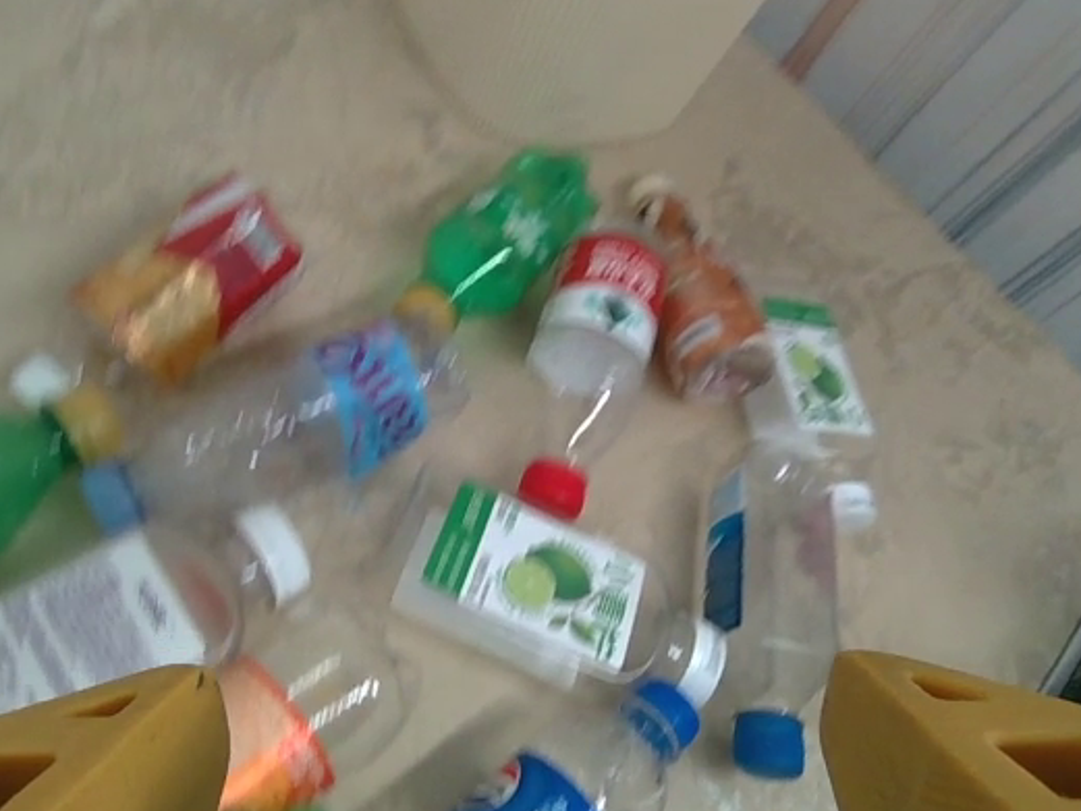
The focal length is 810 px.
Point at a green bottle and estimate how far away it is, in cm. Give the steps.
Pixel: (507, 235)
Edges: (459, 207), (538, 275)
Size in the image = √((538 - 459)² + (275 - 207)²) = 104 px
Actual size ≈ 5.5 cm
Depth = focal length · actual size / size in the image = 810 · 5.5 / 104 = 42.8 cm
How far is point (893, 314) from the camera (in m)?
0.60
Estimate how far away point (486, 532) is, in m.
0.35
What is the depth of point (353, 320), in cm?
43.2
